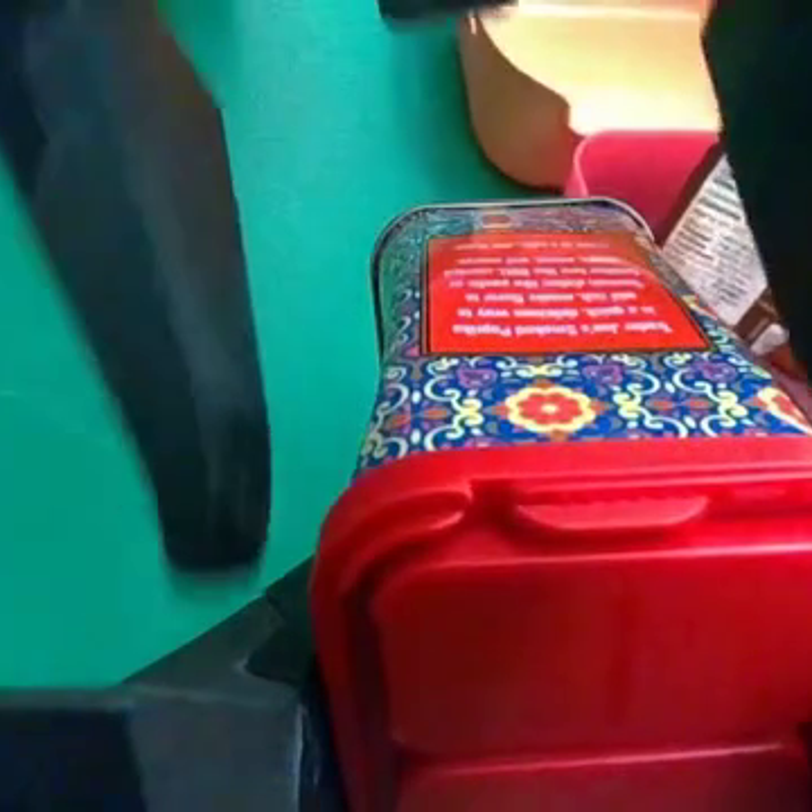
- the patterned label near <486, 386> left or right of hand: left
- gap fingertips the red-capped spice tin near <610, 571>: 2.2 inches
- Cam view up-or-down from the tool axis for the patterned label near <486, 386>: up
